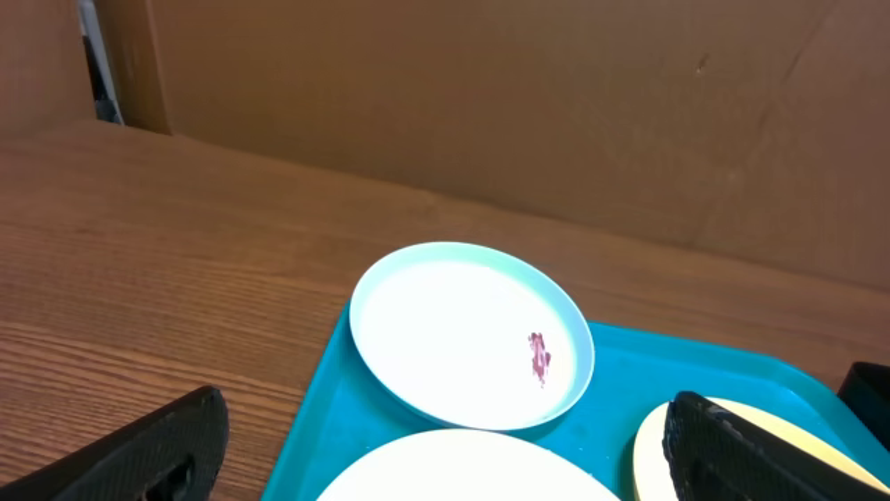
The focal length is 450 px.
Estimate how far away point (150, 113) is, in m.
0.682
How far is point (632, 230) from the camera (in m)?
0.619
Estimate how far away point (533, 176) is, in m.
0.595
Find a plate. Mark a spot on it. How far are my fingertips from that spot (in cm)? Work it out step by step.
Where the fingertips would meet: at (442, 411), depth ≈ 9.5 cm
Plate: at (474, 343), depth ≈ 35.4 cm
Ahead = object depth - fingertip depth = 35.4 - 9.5 = 25.9 cm
Right of the fingertips ≈ 2.2 cm
Down from the fingertips ≈ 3.7 cm
Total distance = √(ahead² + right² + down²) = √(25.9² + 2.2² + 3.7²) = 26.3 cm
